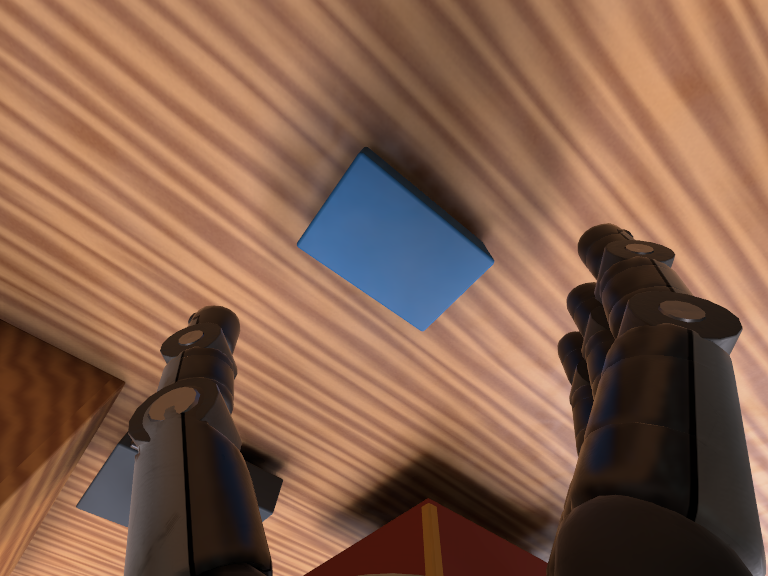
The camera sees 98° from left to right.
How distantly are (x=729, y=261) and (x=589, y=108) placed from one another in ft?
0.445

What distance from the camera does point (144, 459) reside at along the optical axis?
0.242ft

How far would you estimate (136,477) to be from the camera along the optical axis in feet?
0.236

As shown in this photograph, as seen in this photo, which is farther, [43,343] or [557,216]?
[43,343]

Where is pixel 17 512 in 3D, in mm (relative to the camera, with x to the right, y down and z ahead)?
(-252, 154, 228)

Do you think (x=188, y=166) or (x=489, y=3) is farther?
(x=188, y=166)

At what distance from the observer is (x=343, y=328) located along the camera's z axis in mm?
237

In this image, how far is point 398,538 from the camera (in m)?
0.252

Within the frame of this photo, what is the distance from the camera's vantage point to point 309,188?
19.1 cm

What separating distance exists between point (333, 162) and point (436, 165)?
0.187 feet

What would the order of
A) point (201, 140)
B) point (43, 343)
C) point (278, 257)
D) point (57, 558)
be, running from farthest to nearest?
point (57, 558)
point (43, 343)
point (278, 257)
point (201, 140)

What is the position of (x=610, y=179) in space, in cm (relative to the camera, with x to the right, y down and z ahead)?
(12.5, -6.0, 18.3)

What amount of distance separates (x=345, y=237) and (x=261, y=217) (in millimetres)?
63

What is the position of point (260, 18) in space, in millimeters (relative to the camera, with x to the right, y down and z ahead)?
(-58, -126, 155)

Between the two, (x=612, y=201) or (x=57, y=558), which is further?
(x=57, y=558)

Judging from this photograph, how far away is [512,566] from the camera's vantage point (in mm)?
260

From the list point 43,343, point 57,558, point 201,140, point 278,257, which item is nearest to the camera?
point 201,140

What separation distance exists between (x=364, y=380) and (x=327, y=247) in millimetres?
127

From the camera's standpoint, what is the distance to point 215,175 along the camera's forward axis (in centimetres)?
19.0

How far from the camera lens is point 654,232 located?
0.196 meters

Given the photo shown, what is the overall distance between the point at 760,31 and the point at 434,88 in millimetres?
148

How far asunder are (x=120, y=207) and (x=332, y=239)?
137 mm

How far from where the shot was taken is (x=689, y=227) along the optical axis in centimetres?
19.4
